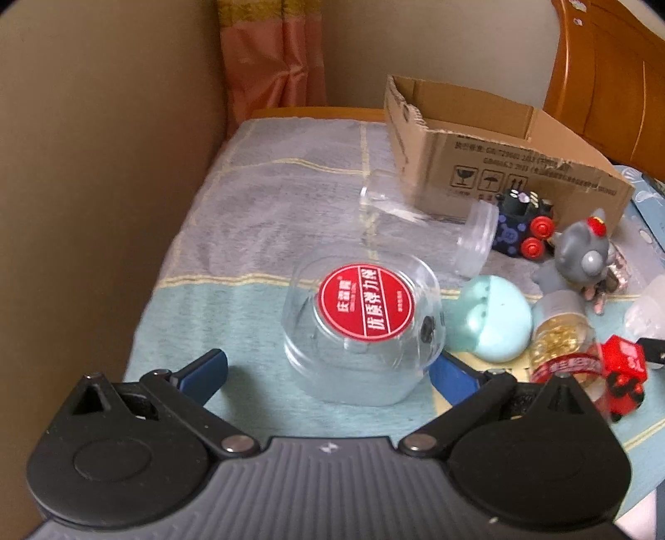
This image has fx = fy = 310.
Q: Does a 7 cm opening suffice to grasp the red round label seen at (x=365, y=302) across its width?
A: Yes
B: No
A: A
Q: Please report the distance between the lens and the grey toy.
A: 9.1 cm
B: 36.1 cm
C: 22.8 cm
D: 14.4 cm
A: D
Q: So which is further, the cardboard box seen at (x=462, y=145) or the red round label seen at (x=365, y=302)?
A: the red round label
B: the cardboard box
A: B
